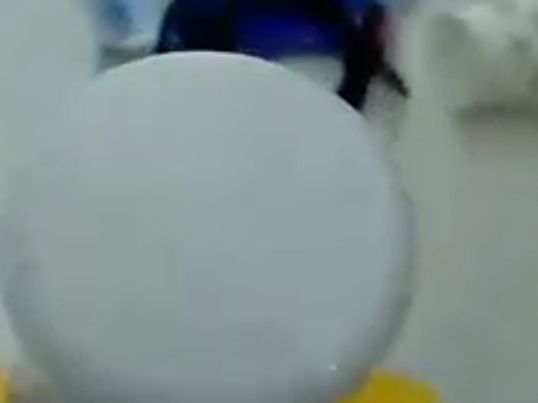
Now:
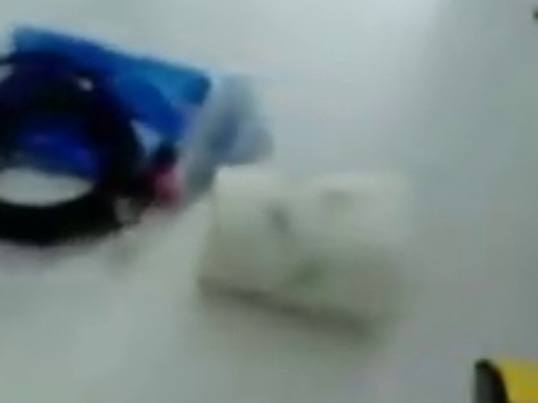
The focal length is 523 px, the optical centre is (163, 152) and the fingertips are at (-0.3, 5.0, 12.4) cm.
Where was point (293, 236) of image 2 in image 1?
[531, 54]
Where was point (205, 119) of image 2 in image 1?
out of view
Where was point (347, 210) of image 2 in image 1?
out of view
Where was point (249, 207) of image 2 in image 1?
[499, 42]
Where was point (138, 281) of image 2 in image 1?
[412, 129]
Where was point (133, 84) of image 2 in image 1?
out of view
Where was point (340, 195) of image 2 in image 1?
out of view
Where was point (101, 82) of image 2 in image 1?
out of view
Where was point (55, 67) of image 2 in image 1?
out of view
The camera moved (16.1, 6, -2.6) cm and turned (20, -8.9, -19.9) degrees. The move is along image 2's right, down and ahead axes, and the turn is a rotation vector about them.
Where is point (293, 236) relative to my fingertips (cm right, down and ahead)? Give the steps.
In image 1: (531, 54)
Lens distortion: too large to triangulate
Depth ≈ 20.5 cm
Right of the camera ≈ 5.3 cm
Down from the camera ≈ 3.4 cm
Offset = (right, down, depth) − fingertips = (5.3, 3.4, 20.5) − (-0.3, 5.0, 12.4) = (5.6, -1.6, 8.1) cm
Between the fingers? no
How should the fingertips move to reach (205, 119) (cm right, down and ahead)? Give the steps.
In image 1: out of view, so can't triangulate
Depth ≈ 29.0 cm
Right of the camera = (x − centre x) × depth / focal length = (205 − 163) × 29.0 / 523 = 2.3 cm
Down from the camera = (y − centre y) × depth / focal length = (119 − 152) × 29.0 / 523 = -1.8 cm
Offset = (right, down, depth) − fingertips = (2.3, -1.8, 29.0) − (-0.3, 5.0, 12.4) = (2.6, -6.8, 16.6) cm
Between the fingers? no
